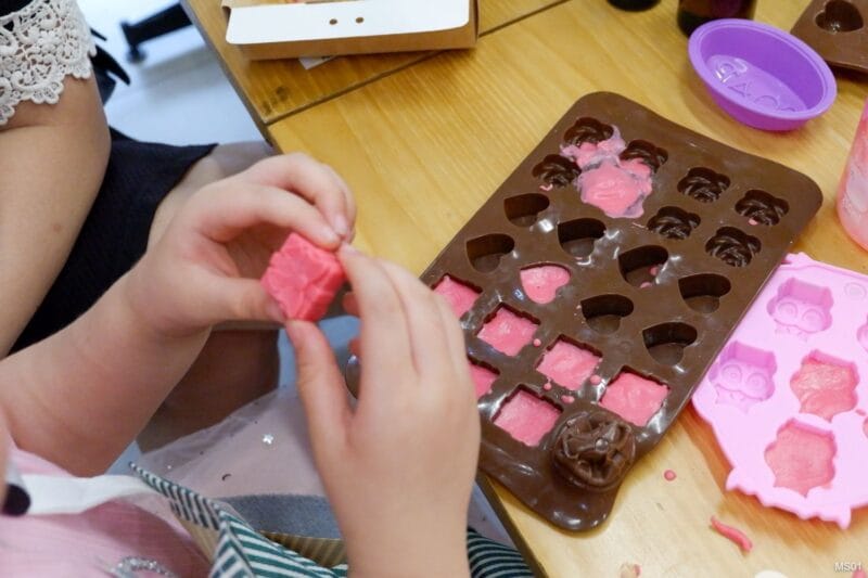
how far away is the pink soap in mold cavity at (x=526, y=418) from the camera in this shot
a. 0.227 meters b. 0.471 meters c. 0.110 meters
b
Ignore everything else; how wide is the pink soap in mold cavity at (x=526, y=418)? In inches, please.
0.9 inches.
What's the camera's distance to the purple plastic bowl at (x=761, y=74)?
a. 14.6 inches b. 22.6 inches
b
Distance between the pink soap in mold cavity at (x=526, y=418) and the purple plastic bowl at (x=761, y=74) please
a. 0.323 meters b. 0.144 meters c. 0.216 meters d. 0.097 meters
c
